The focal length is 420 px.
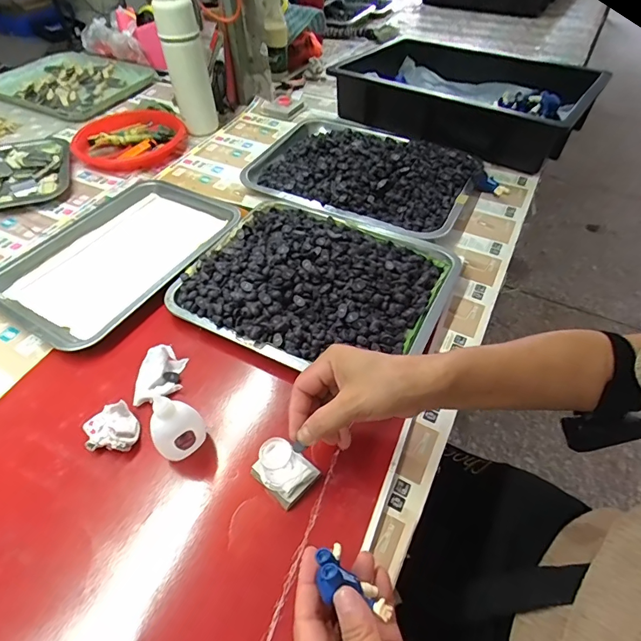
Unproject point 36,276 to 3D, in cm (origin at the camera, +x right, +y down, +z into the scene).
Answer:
(-38.7, -6.0, 57.7)

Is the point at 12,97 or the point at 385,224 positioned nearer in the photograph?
the point at 385,224

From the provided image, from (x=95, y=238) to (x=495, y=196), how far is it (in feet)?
2.006

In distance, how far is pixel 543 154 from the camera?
2.259 feet

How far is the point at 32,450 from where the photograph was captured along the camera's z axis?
0.412 meters

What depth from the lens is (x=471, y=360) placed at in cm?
34.9

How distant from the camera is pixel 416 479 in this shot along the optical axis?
15.44 inches

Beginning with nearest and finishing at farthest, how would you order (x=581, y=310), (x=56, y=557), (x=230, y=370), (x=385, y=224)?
1. (x=56, y=557)
2. (x=230, y=370)
3. (x=385, y=224)
4. (x=581, y=310)

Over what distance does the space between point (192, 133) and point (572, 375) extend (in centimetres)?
76.7

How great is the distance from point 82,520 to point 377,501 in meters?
0.260

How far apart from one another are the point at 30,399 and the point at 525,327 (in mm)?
1346

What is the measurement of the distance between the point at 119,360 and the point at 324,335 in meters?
0.232

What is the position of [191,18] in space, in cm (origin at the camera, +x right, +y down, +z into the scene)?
(-20.8, -49.0, 68.4)

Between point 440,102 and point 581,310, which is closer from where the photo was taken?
point 440,102

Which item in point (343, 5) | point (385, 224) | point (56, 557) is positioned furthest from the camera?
point (343, 5)

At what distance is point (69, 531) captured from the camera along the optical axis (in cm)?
36.5

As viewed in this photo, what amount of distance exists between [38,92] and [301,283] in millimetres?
824

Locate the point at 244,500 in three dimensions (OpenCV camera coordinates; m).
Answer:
(-0.068, 0.161, 0.376)

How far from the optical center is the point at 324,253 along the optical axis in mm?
527

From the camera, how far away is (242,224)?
1.986 ft

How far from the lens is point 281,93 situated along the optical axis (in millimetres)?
903

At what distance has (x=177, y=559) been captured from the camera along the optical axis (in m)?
0.347

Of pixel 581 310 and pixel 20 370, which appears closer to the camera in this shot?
pixel 20 370
